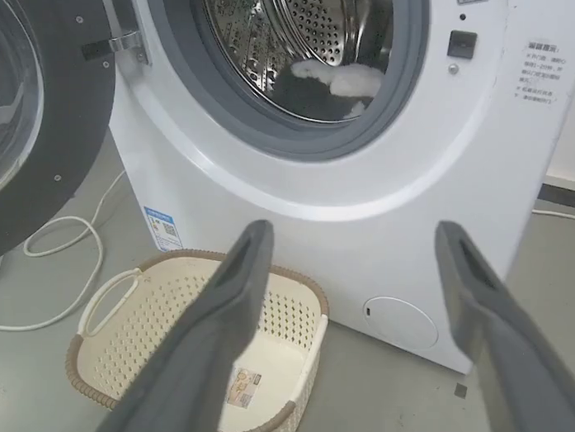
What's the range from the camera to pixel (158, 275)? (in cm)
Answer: 64.4 cm
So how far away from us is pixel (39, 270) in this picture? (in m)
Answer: 0.875 m
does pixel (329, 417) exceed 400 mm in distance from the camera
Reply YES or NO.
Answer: YES
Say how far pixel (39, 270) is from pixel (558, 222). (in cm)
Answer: 110.2 cm
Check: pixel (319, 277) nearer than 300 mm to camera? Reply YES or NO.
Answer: NO
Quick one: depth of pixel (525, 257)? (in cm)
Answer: 75.7 cm
